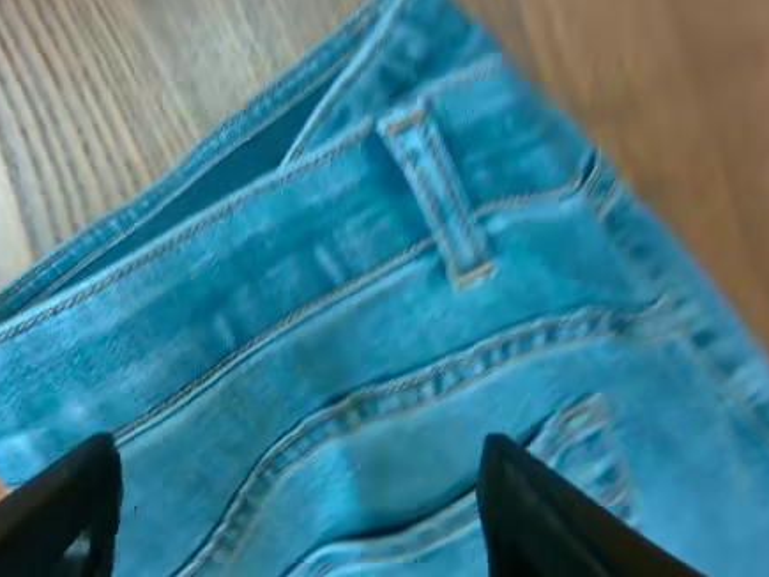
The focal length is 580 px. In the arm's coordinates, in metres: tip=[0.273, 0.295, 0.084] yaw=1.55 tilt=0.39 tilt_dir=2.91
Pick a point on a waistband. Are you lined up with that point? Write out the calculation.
Waistband: at (234, 276)
Spot straight below the gripper: (276, 338)
Offset right in the image ≈ -0.014 m
Offset up in the image ≈ 0.021 m
Image right, in the arm's axes = (cos(yaw), sin(yaw)) = (cos(1.55), sin(1.55)) = (0.021, 1.000)
Image up, in the arm's axes = (-sin(yaw), cos(yaw)) = (-1.000, 0.021)
Move = offset right × image right + offset up × image up = -0.014 × (0.021, 1.000) + 0.021 × (-1.000, 0.021) = (-0.021, -0.014) m
Target = tip + move = (0.273, 0.295) + (-0.021, -0.014) = (0.252, 0.281) m
Length of the move = √((-0.021)² + (-0.014)²) = 0.025 m
Lined up (within 0.02 m)? 0.025 ≥ 0.02, so no
